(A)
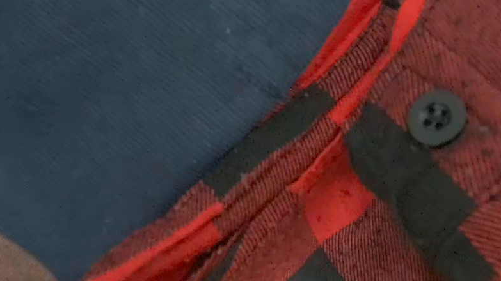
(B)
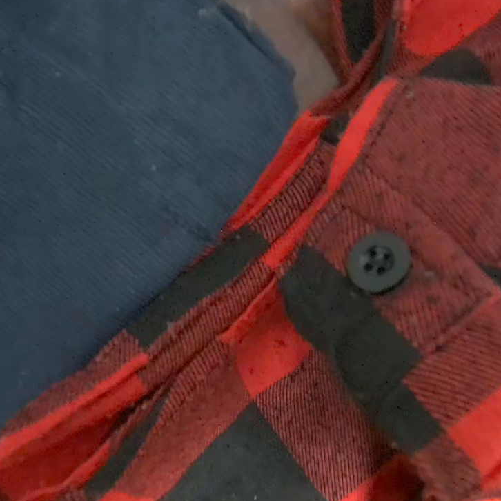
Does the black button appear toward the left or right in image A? right
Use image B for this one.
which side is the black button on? right
